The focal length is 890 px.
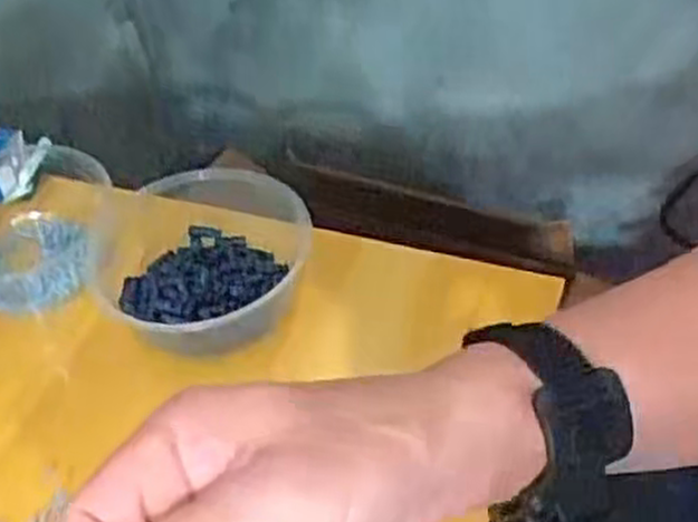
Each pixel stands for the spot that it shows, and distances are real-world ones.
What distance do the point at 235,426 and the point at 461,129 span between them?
2.214 feet

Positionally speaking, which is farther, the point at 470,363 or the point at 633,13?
the point at 633,13

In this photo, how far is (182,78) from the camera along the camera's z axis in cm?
92.6

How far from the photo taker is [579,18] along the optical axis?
71.0cm

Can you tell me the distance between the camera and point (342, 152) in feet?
3.196

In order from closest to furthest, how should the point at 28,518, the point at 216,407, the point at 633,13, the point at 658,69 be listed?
the point at 216,407 < the point at 28,518 < the point at 633,13 < the point at 658,69

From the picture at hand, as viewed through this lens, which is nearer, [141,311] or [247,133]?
[141,311]

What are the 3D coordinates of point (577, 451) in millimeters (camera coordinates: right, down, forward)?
(77, 64, 294)

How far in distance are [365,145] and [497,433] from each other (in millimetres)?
694

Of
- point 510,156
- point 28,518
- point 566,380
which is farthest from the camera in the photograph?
point 510,156

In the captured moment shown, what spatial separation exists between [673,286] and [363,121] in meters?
0.613

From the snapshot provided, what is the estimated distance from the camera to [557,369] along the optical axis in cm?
29.6

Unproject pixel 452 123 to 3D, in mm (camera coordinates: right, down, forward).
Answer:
(102, -135, 884)

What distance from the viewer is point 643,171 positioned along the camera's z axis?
91.6 centimetres

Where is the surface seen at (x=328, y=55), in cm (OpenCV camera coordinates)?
(-1.8, -18.7, 82.7)

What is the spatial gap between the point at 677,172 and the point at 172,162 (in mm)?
564

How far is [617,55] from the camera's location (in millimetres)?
765

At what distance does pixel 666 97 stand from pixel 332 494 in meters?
0.687

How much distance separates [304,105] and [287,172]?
129 millimetres

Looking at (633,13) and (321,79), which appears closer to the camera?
(633,13)

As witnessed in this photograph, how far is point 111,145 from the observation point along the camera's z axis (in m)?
1.049

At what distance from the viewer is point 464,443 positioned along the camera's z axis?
0.278 metres

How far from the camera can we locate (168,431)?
261mm
